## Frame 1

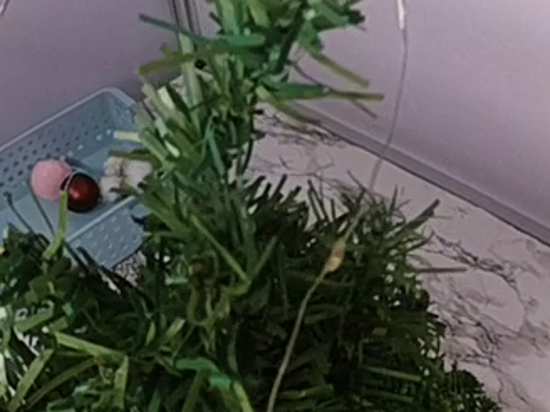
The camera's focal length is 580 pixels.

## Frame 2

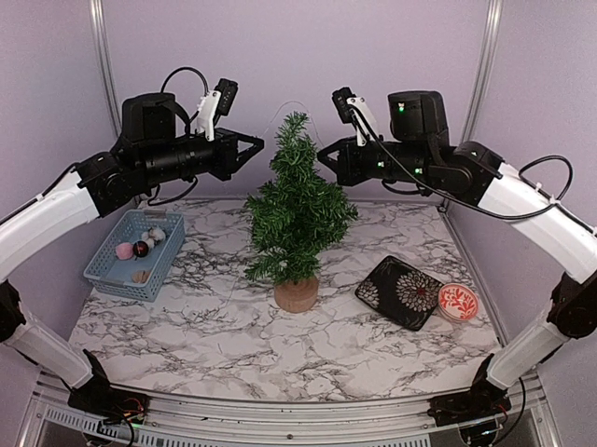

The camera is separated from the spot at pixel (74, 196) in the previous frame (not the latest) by 0.67 m.
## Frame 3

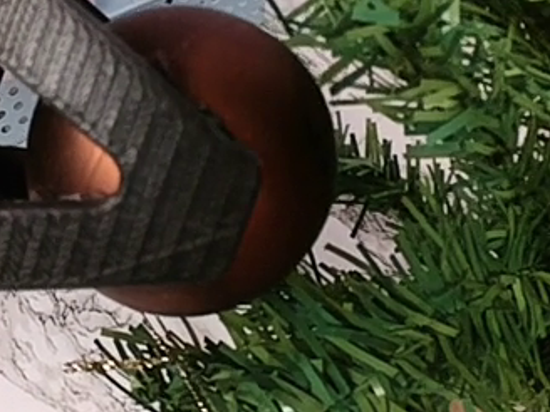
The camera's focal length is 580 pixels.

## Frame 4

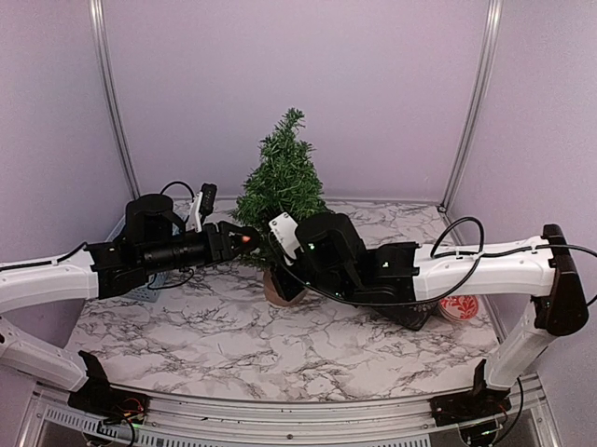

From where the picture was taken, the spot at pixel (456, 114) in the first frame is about 0.63 m away.
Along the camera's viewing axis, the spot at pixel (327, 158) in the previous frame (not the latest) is 0.08 m out.
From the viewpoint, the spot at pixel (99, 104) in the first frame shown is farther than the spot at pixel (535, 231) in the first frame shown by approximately 0.12 m.
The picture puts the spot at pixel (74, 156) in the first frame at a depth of 0.74 m.
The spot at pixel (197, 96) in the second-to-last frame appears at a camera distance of 0.07 m.
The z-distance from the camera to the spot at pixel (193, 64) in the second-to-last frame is 0.07 m.
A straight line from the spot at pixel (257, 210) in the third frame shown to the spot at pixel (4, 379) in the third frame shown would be 0.30 m long.
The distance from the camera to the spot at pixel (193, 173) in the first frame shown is 0.12 m.
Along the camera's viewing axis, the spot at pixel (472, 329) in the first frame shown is 0.54 m out.
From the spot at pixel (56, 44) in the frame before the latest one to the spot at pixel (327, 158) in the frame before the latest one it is 0.04 m.
